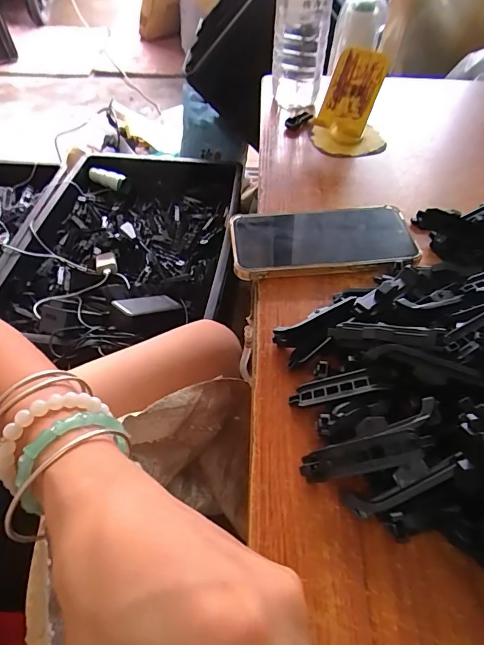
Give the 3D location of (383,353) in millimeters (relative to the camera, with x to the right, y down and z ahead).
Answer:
(92, 20, 271)

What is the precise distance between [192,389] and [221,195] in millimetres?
815

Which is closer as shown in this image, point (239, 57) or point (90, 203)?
point (239, 57)

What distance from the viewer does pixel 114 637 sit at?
0.375ft

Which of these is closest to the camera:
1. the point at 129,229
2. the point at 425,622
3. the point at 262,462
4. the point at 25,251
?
the point at 425,622

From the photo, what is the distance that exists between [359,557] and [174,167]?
993 mm

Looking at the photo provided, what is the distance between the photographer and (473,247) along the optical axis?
365 mm

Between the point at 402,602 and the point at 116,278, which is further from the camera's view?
the point at 116,278

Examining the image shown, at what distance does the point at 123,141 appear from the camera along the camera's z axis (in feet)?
4.095

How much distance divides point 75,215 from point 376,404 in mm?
899

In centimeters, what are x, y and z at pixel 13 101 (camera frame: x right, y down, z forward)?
(-109.9, -106.7, 200.6)

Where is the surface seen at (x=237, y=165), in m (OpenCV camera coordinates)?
(-0.011, -0.392, 1.041)

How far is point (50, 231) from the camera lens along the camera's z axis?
3.037 ft

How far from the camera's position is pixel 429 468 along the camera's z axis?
234 millimetres

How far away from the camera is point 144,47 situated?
2.407 meters

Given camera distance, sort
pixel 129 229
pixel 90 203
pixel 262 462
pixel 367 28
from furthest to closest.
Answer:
pixel 90 203, pixel 129 229, pixel 367 28, pixel 262 462

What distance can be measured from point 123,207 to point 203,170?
0.221 m

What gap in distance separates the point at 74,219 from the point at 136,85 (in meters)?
1.475

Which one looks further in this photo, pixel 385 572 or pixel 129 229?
pixel 129 229

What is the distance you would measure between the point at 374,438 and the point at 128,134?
4.333ft

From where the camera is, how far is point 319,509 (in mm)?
247

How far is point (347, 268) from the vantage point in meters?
0.372

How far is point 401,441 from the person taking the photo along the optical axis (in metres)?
0.242
